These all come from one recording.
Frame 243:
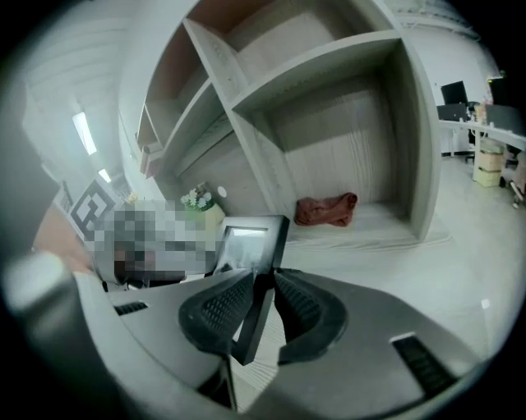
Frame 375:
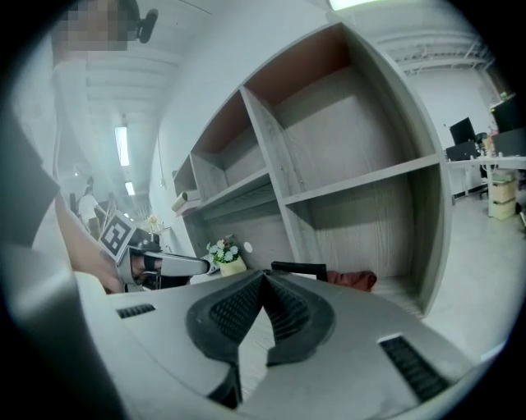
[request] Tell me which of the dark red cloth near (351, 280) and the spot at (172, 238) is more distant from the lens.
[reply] the spot at (172, 238)
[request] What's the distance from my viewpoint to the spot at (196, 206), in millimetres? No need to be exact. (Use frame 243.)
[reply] 445 mm
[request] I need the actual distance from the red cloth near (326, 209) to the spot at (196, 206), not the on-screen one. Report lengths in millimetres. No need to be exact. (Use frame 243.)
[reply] 441 mm
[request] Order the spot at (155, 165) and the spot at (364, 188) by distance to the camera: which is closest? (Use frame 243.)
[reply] the spot at (364, 188)
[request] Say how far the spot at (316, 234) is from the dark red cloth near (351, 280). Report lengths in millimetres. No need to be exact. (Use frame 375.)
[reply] 159 mm
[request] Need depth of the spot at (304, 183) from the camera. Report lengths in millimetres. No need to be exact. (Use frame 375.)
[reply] 315 mm
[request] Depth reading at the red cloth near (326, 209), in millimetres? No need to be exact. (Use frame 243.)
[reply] 256 mm
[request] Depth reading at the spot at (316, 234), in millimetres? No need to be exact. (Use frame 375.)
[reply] 321 mm
